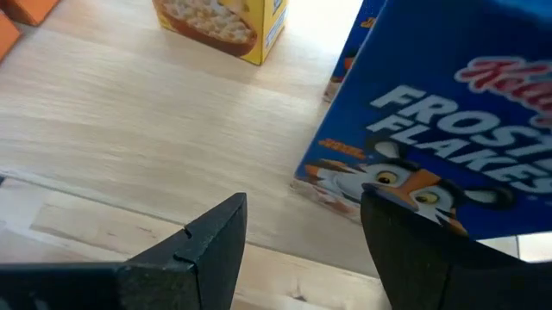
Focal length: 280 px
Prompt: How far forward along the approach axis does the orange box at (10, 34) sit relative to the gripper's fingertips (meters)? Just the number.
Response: 0.074

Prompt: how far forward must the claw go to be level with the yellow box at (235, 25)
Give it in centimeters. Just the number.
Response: 7.2

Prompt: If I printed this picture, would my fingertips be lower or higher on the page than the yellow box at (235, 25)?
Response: Lower

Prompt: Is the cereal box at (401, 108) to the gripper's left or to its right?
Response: right

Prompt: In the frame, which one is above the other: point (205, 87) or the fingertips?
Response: Point (205, 87)

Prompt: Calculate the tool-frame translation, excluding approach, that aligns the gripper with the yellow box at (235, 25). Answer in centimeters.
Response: 3.6 to the left; 6.9 up

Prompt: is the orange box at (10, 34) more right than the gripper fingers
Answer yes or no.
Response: No

